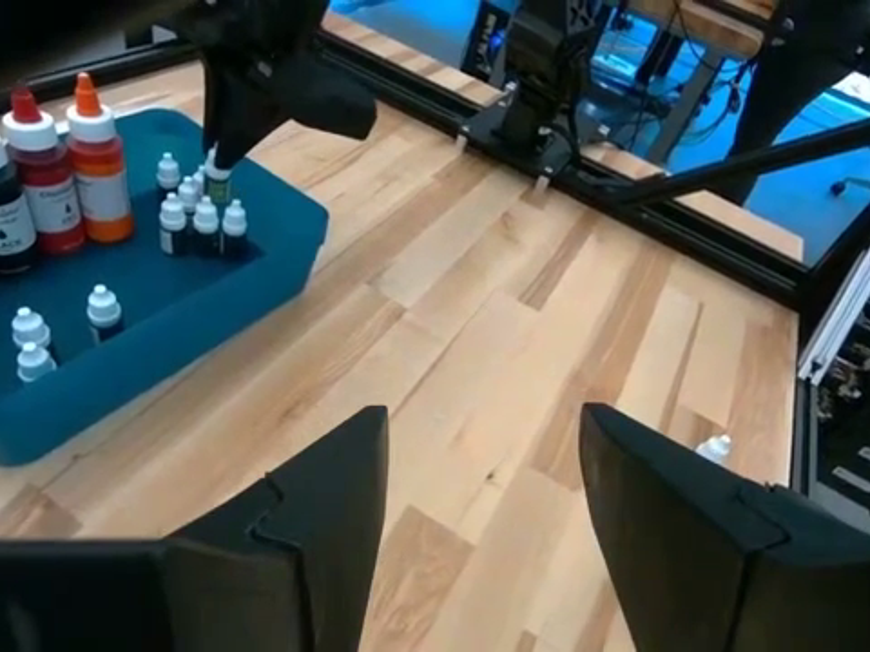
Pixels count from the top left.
**Do you know how far the fingertips are from the smooth teal tray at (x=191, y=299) in centimetres?**
28.0cm

**How much more must the gripper move forward for its fingers to be level with the orange bottle in centimetres?**
30.9cm

**How far must the end effector travel sideways and vertically to aim directly at the orange bottle in centimetres?**
left 23.8cm, then up 4.2cm

**How far does the hand need to go straight ahead to be even with the white cap at (x=29, y=359) in centimetres?**
18.9cm

